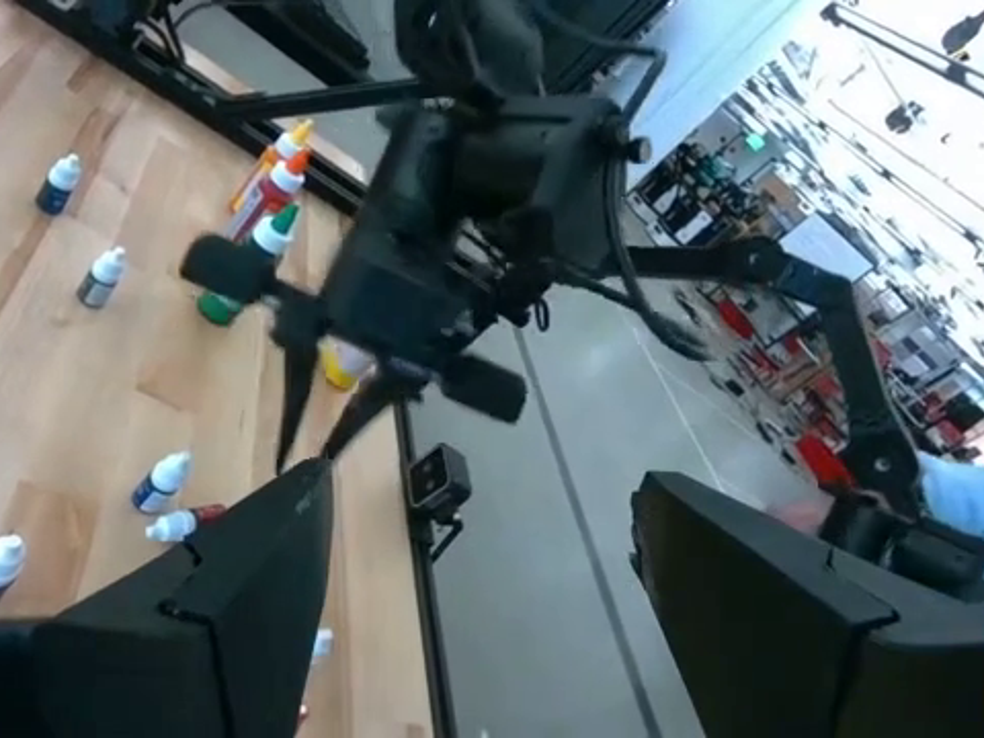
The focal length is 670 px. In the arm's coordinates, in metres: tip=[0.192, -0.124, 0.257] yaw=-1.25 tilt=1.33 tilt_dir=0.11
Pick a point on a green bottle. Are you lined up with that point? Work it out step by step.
Green bottle: at (271, 234)
Where the gripper would land if it went straight down: below the picture
Error right in the picture ≈ -0.010 m
Error up in the picture ≈ 0.365 m
Picture right, in the arm's axes = (cos(yaw), sin(yaw)) = (cos(-1.25), sin(-1.25)) = (0.315, -0.949)
Picture up, in the arm's axes = (-sin(yaw), cos(yaw)) = (0.949, 0.315)
Move = error right * picture right + error up * picture up = -0.010 * (0.315, -0.949) + 0.365 * (0.949, 0.315) = (0.343, 0.124) m
Goal = tip + move = (0.192, -0.124) + (0.343, 0.124) = (0.535, 0.000) m
Distance to move = sqrt(0.343^2 + 0.124^2) = 0.365 m
Lined up (within 0.02 m)? 0.365 >= 0.02, so no
